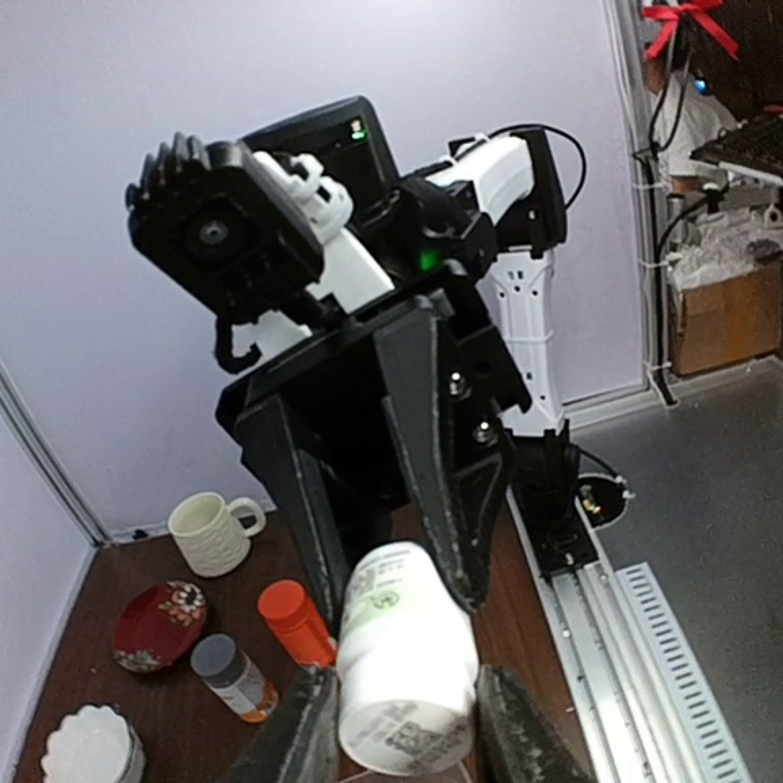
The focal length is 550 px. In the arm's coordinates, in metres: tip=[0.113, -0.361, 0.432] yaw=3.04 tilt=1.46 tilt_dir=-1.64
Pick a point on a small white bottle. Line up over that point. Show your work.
Small white bottle: pixel (406, 664)
Going straight down, the gripper lands at: (407, 692)
Offset right in the picture: about 0.002 m
Offset up in the picture: about 0.001 m
Picture right, in the arm's axes = (cos(yaw), sin(yaw)) = (cos(3.04), sin(3.04)) = (-0.995, 0.101)
Picture up, in the arm's axes = (-sin(yaw), cos(yaw)) = (-0.101, -0.995)
Move = offset right * picture right + offset up * picture up = 0.002 * (-0.995, 0.101) + 0.001 * (-0.101, -0.995) = (-0.002, -0.001) m
New position = tip + move = (0.113, -0.361) + (-0.002, -0.001) = (0.111, -0.362) m
Length of the move = sqrt((-0.002)^2 + (-0.001)^2) = 0.002 m
Lined up to begin with (within 0.02 m)? 0.002 < 0.02, so yes
